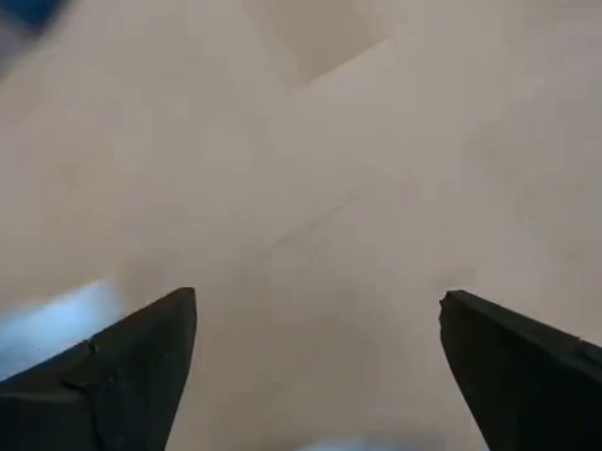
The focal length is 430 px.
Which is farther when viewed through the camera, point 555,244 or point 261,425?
point 555,244

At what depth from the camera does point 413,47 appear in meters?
0.178

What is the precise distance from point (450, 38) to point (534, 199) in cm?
7.5

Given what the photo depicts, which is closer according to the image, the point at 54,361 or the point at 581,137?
the point at 54,361

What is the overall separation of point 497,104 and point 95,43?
16.2cm

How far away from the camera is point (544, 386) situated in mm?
71

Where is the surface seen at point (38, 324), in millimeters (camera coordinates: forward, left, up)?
(132, 85, -32)

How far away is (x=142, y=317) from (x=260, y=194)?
0.082 m

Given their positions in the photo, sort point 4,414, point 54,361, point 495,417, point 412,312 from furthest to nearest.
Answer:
point 412,312, point 495,417, point 54,361, point 4,414

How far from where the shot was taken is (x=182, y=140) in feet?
0.510

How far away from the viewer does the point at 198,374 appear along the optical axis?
0.477 feet

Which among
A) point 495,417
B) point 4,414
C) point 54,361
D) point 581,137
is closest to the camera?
point 4,414

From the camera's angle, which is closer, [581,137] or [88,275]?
[88,275]

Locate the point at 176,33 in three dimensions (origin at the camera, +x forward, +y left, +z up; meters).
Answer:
(0.160, 0.048, 0.074)

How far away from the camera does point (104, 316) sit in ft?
0.464

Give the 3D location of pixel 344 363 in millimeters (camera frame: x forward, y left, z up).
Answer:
(155, -16, -51)

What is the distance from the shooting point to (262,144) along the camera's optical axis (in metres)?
0.161

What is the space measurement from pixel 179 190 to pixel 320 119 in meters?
0.061

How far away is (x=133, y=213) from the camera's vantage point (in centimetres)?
14.9

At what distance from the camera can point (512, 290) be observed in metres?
0.171

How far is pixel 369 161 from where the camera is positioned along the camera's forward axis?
168 millimetres

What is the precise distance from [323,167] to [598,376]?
11.5 centimetres

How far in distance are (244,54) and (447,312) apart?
4.76 inches
